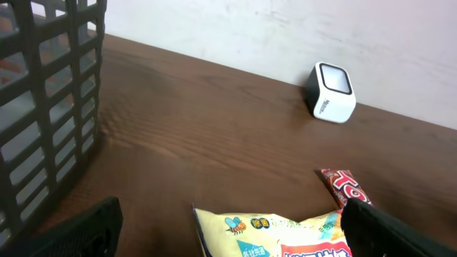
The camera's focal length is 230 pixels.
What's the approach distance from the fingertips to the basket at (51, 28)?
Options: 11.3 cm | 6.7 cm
6.7 cm
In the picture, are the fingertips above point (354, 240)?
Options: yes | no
yes
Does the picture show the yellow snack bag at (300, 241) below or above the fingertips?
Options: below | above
below
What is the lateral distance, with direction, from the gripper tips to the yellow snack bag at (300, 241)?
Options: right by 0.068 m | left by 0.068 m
right by 0.068 m
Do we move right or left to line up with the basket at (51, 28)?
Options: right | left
left
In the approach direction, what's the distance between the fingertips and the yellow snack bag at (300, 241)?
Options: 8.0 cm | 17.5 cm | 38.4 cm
8.0 cm
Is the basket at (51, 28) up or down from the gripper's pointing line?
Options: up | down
up
